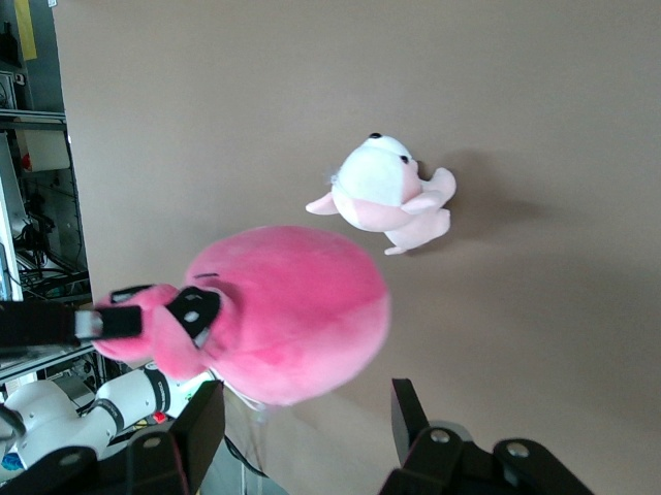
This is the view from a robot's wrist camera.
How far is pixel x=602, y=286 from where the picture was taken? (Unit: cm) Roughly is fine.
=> Approximately 46 centimetres
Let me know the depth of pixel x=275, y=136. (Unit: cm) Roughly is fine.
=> Approximately 74 centimetres
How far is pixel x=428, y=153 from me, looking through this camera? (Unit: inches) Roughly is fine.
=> Approximately 22 inches
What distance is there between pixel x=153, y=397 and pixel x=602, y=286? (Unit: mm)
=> Approximately 911 millimetres
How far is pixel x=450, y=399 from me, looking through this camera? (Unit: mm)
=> Approximately 620 millimetres
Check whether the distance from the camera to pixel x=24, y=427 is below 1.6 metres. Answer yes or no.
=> Yes
